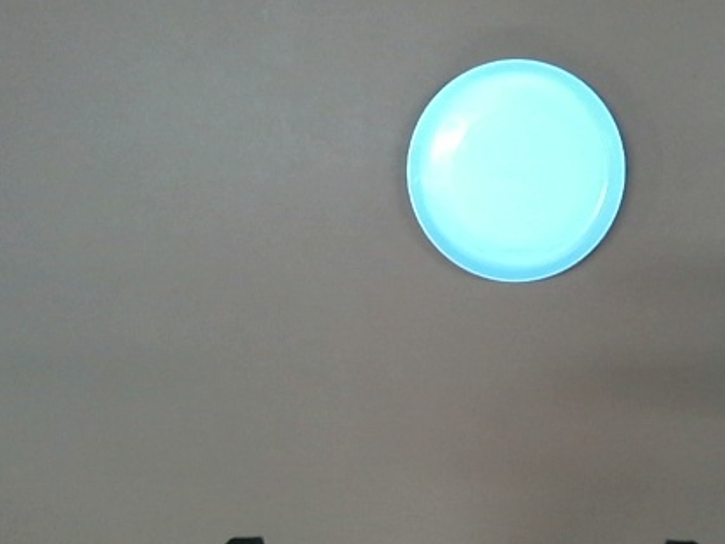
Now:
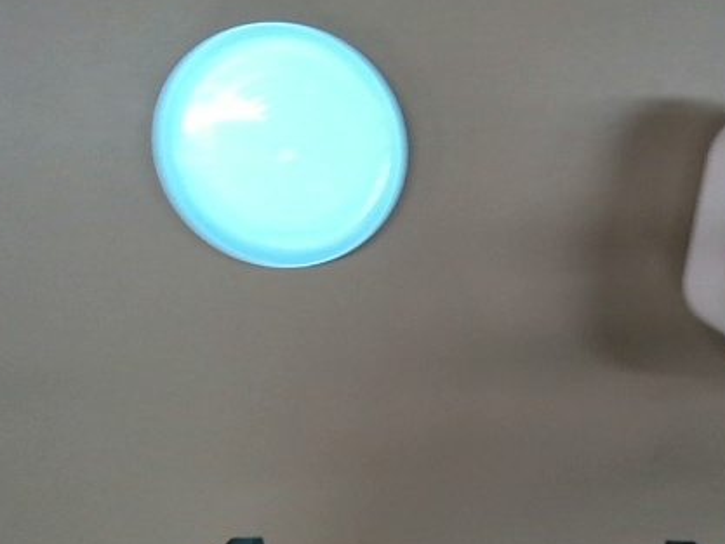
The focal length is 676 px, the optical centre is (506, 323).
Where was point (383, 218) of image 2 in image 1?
[598, 239]
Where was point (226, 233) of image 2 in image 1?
[458, 248]
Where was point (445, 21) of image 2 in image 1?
[672, 53]
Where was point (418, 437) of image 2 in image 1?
[616, 450]
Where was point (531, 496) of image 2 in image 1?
[724, 522]
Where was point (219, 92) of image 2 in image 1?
[463, 123]
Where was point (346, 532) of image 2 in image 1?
[541, 535]
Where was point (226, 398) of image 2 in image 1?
[445, 398]
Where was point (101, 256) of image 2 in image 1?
[353, 264]
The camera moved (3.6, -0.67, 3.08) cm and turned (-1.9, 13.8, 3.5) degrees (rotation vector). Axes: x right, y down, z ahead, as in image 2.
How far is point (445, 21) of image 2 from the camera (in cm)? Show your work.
Match in image 1: (672, 53)
Lens distortion: small
With the camera's turn undone = (672, 53) rotated by (1.9, -13.8, -3.5) degrees = (490, 29)
Disparity in x = 490 - 445 = 45 px
Pixels from centre = 490 - 506 = -16 px
Depth = (focal length * move right - pixels from centre * move ahead) / disparity = (676 * 3.6 - (-16) * 3.08) / 45 = (2433.6 - (-49.28)) / 45 = 2482.88 / 45 = 55.2 cm
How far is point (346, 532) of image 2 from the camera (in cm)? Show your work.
Match in image 1: (541, 535)
Lens distortion: small
With the camera's turn undone = (541, 535) rotated by (1.9, -13.8, -3.5) degrees = (390, 516)
Disparity in x = 390 - 346 = 44 px
Pixels from centre = 390 - 506 = -116 px
Depth = (focal length * move right - pixels from centre * move ahead) / disparity = (676 * 3.6 - (-116) * 3.08) / 44 = (2433.6 - (-357.28)) / 44 = 2790.88 / 44 = 63.4 cm
